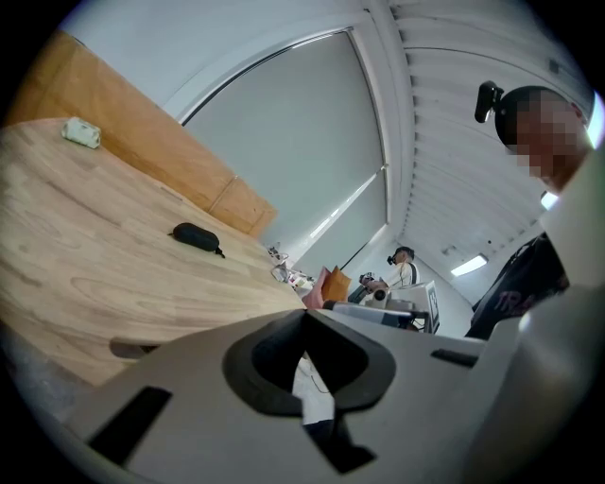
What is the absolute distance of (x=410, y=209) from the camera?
8.536 feet

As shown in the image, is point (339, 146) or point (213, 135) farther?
point (339, 146)

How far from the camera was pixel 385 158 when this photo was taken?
1.71m

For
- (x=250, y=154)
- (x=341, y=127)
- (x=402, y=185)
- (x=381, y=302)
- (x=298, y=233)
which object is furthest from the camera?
(x=402, y=185)

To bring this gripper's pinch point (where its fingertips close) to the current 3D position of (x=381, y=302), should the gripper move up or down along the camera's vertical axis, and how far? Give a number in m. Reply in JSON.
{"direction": "down", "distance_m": 0.038}

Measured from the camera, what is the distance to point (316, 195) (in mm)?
1499

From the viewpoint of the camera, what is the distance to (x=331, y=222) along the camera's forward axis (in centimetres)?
191.7

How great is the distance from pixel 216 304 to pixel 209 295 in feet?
0.10

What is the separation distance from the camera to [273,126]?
0.86m

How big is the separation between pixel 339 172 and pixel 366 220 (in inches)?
51.35

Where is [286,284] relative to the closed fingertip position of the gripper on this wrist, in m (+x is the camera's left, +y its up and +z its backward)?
(0.100, -0.200, -0.689)

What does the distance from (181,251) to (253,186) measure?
0.86m

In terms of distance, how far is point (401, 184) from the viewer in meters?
2.07

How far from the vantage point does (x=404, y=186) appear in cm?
213.0

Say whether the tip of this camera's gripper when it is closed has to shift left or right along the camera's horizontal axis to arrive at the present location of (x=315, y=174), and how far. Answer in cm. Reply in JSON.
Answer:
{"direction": "right", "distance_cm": 11.7}

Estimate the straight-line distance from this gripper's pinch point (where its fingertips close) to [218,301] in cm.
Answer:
33.6

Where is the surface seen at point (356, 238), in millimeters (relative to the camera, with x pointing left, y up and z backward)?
(-1048, 34, -2650)

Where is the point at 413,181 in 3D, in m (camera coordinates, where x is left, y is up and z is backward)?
(-1.945, 1.046, -2.016)

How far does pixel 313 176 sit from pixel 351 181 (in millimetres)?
631

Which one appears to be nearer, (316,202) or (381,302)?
(381,302)

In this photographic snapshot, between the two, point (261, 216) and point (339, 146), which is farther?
point (339, 146)

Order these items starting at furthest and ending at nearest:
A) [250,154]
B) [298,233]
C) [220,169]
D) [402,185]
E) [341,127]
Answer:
[402,185]
[298,233]
[341,127]
[250,154]
[220,169]

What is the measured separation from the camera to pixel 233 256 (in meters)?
0.58

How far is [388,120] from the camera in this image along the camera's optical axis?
1234 millimetres

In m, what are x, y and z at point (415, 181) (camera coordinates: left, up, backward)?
(-1.947, 1.030, -1.971)

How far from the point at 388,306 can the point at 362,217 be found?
2.41 metres

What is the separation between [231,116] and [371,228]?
2863 mm
